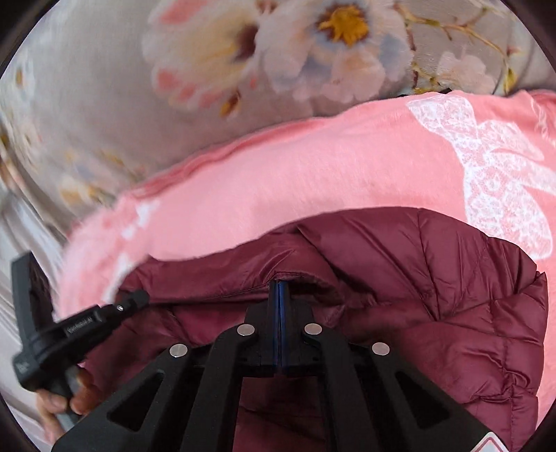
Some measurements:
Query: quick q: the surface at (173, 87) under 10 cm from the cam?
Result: no
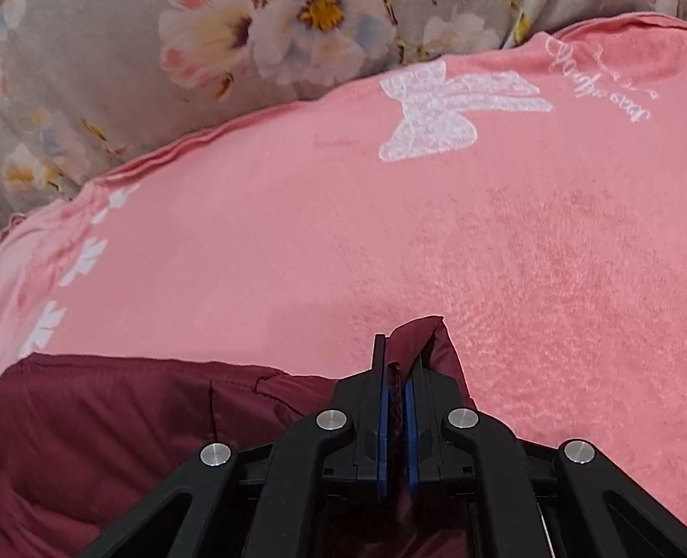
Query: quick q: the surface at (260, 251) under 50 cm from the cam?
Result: yes
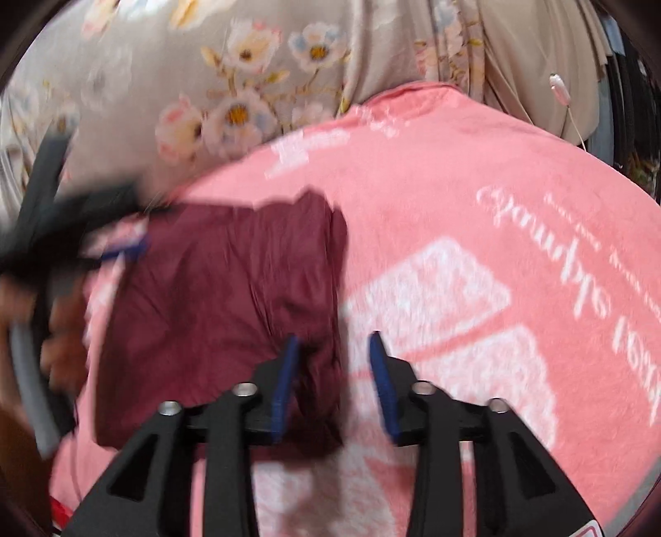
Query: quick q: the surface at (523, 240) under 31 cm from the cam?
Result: yes
